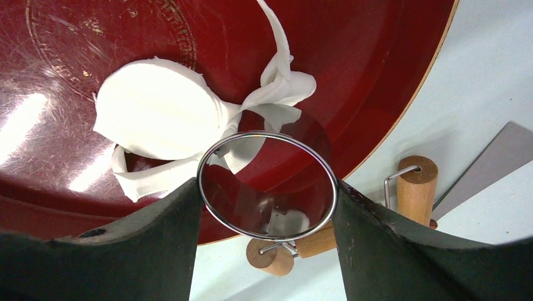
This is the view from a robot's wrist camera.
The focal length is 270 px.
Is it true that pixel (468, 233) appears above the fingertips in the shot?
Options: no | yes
no
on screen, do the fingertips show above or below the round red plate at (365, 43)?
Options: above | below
below
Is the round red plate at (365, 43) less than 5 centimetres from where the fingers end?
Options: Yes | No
No
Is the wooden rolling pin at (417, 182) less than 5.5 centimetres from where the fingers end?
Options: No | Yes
No
